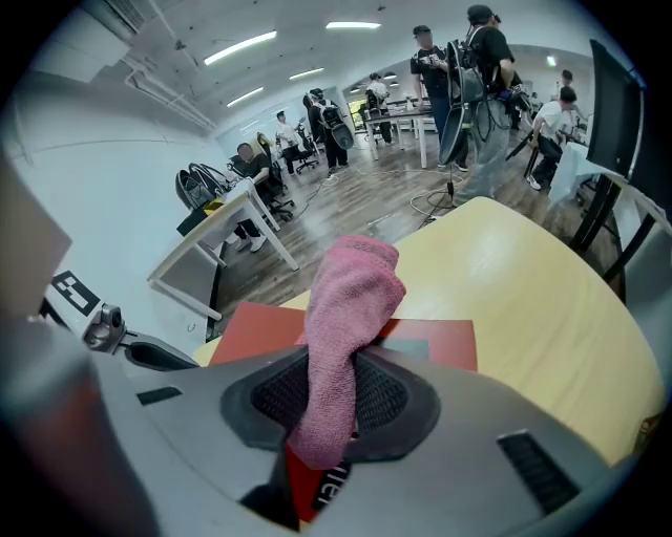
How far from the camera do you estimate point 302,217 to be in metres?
2.000

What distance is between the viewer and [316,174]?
123.48 inches

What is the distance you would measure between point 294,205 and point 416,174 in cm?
183.7

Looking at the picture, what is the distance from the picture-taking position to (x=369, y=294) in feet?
0.336

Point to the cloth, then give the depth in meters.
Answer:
(353,299), 0.098 meters

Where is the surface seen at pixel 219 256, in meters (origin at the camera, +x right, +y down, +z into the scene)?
(-1.670, -0.124, 2.043)

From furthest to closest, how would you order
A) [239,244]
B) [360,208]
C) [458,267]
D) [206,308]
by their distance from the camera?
[239,244] → [360,208] → [206,308] → [458,267]

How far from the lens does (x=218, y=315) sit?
51.24 inches

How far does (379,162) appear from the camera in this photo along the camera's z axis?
2.513 meters

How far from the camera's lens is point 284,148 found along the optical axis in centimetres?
324.7

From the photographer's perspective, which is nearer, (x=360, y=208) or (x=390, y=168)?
(x=360, y=208)

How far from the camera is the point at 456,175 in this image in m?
1.520

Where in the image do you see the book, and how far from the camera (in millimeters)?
(437, 341), 95 millimeters

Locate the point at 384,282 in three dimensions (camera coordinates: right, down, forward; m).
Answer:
(0.036, 0.012, 0.107)

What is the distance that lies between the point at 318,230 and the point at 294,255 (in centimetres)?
38.6

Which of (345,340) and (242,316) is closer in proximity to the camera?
(345,340)

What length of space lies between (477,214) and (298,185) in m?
3.395

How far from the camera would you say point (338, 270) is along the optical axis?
106 mm

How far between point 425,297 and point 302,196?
270.9 cm
